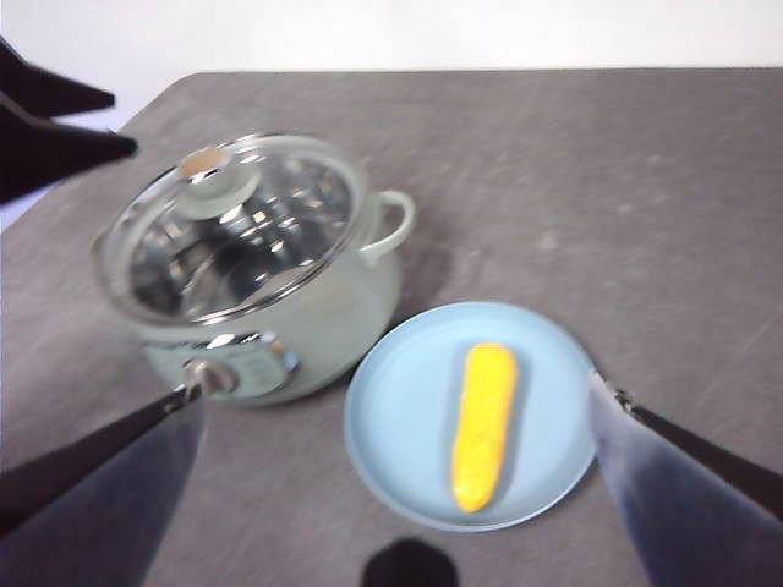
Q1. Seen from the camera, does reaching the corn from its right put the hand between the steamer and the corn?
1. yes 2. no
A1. 2.

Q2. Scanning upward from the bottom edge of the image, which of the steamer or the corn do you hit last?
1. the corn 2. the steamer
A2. 2.

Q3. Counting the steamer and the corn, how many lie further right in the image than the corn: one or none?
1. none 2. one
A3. 1.

